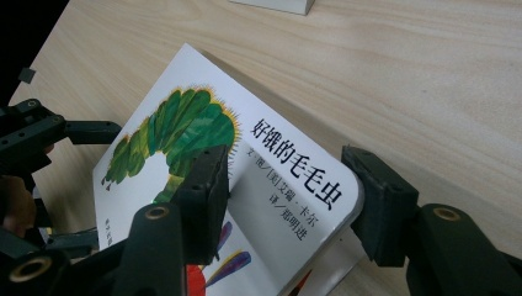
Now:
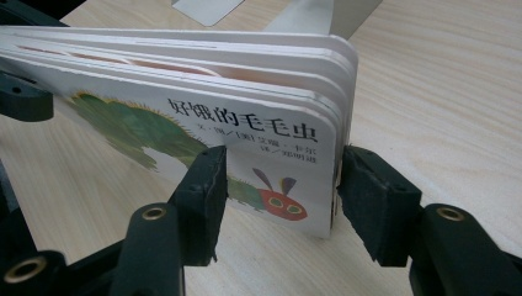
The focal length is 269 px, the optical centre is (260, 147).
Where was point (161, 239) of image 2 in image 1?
on the gripper
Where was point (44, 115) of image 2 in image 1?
moved
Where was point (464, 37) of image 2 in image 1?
out of view
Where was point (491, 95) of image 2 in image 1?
out of view
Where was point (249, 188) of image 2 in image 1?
hidden
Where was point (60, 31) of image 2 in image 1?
out of view
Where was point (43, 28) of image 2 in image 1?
out of view
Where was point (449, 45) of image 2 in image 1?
out of view
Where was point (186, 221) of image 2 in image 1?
on the gripper
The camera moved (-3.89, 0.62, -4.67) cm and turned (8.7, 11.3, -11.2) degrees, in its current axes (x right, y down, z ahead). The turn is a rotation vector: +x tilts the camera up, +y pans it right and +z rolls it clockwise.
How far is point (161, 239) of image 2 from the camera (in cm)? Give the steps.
Match in image 1: it moves with the camera, so can't triangulate
Depth by eye ≈ 5.7 cm
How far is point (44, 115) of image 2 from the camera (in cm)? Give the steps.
Match in image 1: it moved, so can't triangulate
Depth by eye ≈ 13.3 cm
